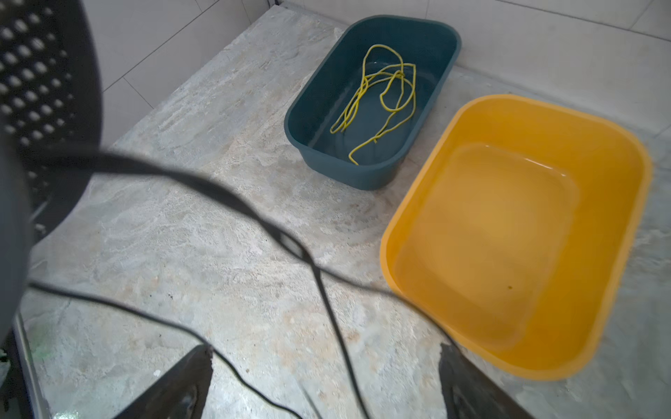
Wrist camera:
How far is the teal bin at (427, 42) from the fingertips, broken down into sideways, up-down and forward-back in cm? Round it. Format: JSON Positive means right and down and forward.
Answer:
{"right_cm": 15, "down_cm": -15, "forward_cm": 35}
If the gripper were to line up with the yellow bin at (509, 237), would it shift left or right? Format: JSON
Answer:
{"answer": "right"}
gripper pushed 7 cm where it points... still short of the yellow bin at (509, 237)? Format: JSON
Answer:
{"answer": true}
